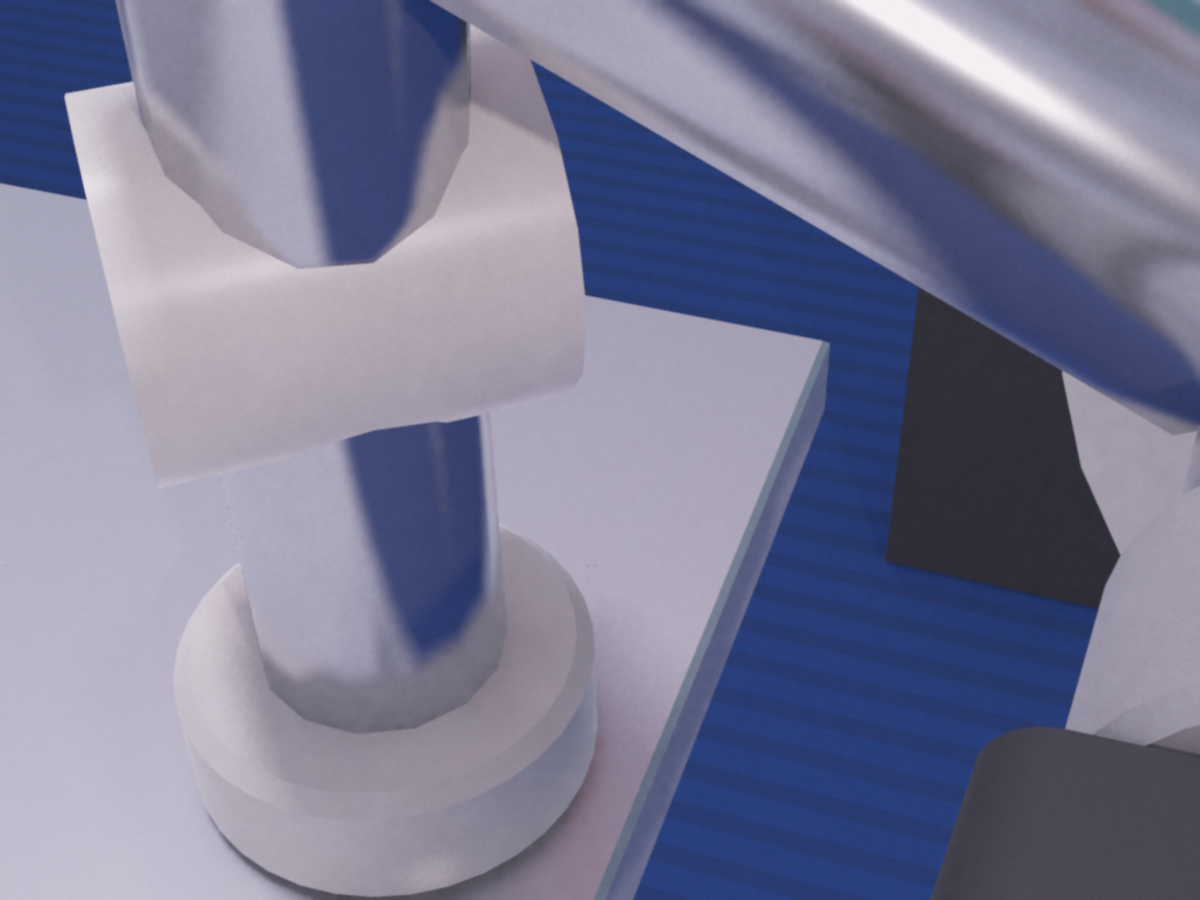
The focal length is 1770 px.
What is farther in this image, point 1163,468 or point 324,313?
point 324,313

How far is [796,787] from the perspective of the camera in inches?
51.66

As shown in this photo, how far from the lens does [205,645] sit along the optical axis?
1.317ft

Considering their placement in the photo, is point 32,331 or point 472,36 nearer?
point 472,36

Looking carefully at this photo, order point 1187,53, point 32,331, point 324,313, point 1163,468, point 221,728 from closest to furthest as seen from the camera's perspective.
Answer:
1. point 1187,53
2. point 1163,468
3. point 324,313
4. point 221,728
5. point 32,331

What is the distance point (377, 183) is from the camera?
0.285 meters

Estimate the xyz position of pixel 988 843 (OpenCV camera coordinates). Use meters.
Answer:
(0.039, 0.040, 0.179)

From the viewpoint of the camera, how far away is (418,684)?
37.4 cm

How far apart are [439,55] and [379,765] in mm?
163

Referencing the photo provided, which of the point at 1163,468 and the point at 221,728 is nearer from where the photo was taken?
the point at 1163,468

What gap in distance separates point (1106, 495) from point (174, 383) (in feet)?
0.514

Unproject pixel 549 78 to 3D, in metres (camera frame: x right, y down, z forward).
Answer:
(-0.060, -0.441, 2.101)

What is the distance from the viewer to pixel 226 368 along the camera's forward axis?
29.7cm

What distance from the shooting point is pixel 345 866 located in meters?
0.380

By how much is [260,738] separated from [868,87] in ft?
0.699

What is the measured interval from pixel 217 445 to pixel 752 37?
12.8 cm

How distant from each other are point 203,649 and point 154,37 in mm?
173

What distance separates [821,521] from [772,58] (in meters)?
1.307

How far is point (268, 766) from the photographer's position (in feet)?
1.230

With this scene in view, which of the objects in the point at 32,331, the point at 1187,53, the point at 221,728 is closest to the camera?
the point at 1187,53

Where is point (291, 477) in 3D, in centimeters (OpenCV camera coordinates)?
(-5.8, 0.5, 33.4)

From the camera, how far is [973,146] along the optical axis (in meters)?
0.237

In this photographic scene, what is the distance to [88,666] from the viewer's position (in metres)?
0.444
